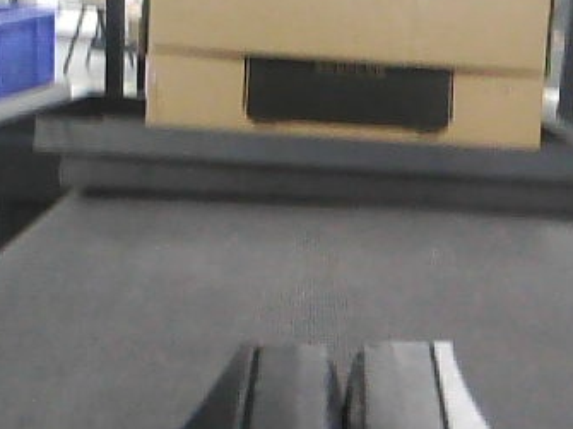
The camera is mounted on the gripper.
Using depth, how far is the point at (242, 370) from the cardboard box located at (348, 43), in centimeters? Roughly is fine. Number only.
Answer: 86
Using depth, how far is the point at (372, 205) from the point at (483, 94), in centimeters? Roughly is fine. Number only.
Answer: 18
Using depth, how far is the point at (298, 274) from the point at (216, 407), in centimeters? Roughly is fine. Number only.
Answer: 64
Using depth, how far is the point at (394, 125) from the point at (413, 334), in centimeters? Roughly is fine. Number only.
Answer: 38
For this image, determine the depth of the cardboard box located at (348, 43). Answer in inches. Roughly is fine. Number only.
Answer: 37
